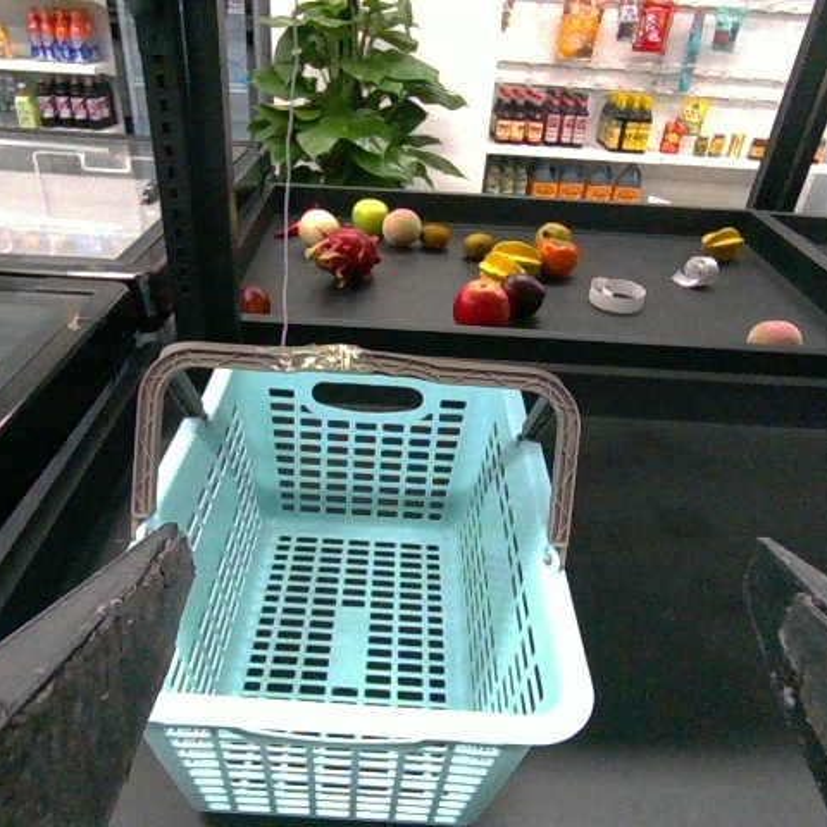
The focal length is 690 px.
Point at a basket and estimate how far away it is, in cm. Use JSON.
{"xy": [381, 653], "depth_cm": 62.5}
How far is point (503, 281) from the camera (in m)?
1.26
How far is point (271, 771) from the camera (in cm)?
42.6
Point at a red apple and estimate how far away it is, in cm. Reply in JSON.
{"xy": [479, 302], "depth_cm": 119.1}
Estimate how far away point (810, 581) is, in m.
0.09
